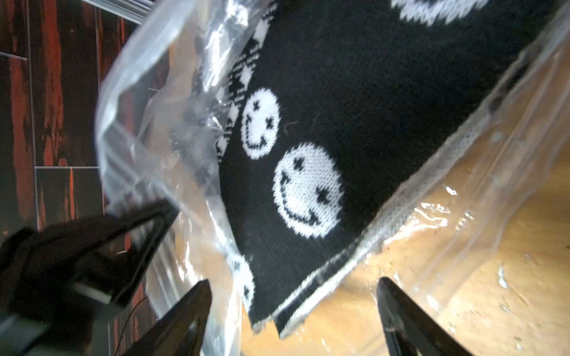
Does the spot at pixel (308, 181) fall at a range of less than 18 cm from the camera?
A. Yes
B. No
A

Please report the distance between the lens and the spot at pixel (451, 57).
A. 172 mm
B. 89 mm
B

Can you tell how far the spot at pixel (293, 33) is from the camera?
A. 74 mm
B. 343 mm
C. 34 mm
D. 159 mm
D

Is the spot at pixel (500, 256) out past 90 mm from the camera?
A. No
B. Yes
B

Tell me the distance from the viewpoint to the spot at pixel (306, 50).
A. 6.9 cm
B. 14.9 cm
B

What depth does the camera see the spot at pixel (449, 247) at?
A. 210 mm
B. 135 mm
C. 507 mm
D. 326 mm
B

